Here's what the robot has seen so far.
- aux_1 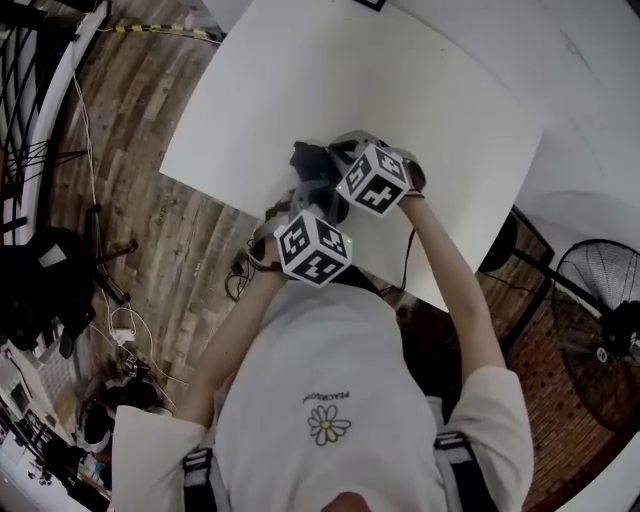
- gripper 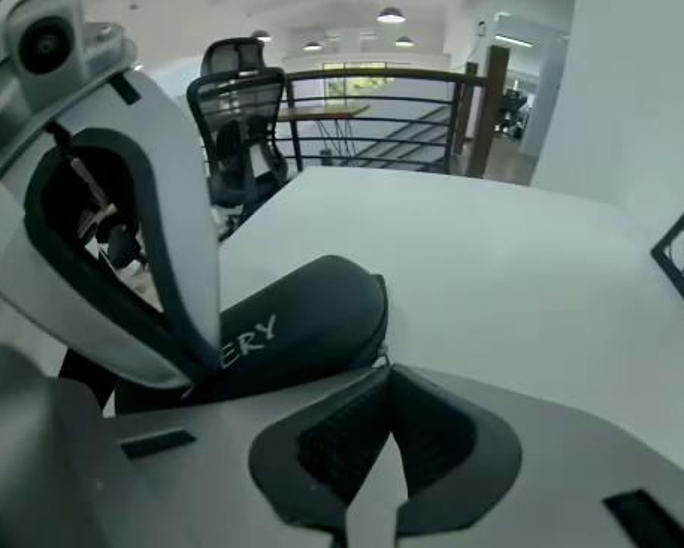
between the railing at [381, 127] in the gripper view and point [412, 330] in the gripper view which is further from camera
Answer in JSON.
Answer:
{"result": "railing at [381, 127] in the gripper view"}
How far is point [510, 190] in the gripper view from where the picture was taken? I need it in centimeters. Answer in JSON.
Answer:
{"result_cm": 26.9}
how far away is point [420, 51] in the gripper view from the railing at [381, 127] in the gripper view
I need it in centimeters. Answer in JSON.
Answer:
{"result_cm": 251.8}
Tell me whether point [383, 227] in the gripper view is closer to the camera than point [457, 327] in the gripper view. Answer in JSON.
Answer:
{"result": false}
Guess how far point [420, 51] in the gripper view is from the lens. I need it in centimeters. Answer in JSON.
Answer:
{"result_cm": 257.9}
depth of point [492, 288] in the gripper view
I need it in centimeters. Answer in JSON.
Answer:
{"result_cm": 15.8}
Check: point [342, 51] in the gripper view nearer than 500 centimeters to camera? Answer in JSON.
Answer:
{"result": true}
